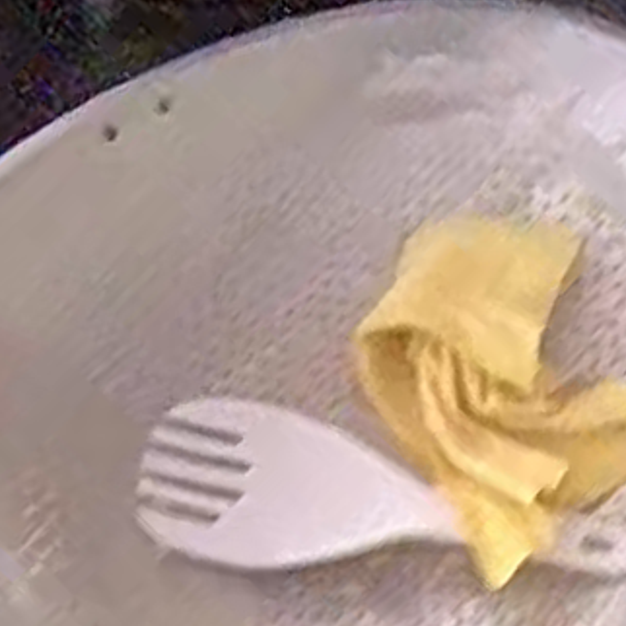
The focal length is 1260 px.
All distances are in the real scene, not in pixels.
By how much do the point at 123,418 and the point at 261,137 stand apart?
0.170 metres

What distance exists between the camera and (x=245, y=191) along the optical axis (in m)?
0.694

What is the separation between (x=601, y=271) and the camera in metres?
0.712

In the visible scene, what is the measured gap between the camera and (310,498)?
648 millimetres

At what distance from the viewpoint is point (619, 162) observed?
0.712m

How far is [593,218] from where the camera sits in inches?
28.02

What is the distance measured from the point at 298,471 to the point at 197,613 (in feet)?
0.293

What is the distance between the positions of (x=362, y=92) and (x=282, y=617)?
0.951 feet

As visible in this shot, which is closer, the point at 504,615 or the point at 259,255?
the point at 504,615

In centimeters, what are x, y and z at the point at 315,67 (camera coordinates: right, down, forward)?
(0.2, -13.5, 69.9)

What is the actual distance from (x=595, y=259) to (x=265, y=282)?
0.188 metres

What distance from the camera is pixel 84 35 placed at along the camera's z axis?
69.6 cm

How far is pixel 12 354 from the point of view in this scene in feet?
2.056

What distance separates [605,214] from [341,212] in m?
0.150

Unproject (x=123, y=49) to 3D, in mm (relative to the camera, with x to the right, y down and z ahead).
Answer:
(-106, -147, 716)

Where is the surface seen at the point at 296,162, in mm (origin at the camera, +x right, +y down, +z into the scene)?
(-9, -83, 700)

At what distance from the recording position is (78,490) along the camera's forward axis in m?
0.631

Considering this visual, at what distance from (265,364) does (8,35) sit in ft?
0.714

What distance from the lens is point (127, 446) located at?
0.658 m
